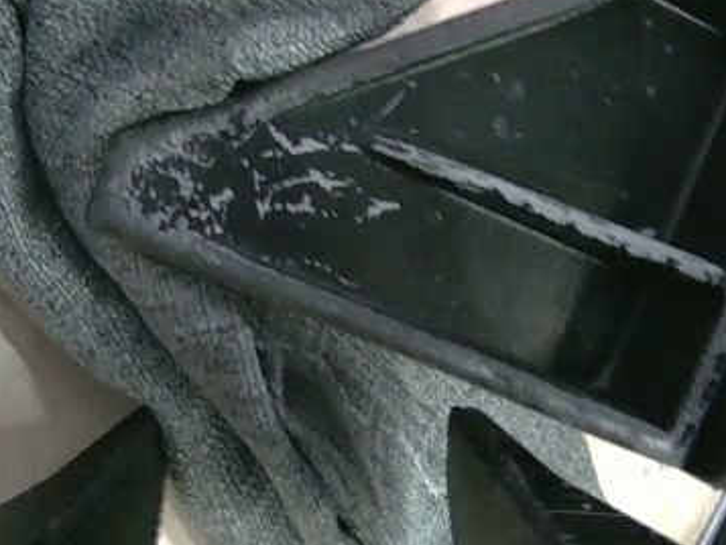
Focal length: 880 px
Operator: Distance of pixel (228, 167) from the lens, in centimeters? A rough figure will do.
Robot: 11
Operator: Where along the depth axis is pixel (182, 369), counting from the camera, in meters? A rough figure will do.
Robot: 0.14
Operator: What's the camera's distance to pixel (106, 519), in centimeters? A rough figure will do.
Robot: 10
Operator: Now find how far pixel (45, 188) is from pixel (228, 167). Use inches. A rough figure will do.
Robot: 1
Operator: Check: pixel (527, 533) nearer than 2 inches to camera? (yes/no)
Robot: No.
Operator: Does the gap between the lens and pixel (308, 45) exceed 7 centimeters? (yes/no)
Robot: Yes.
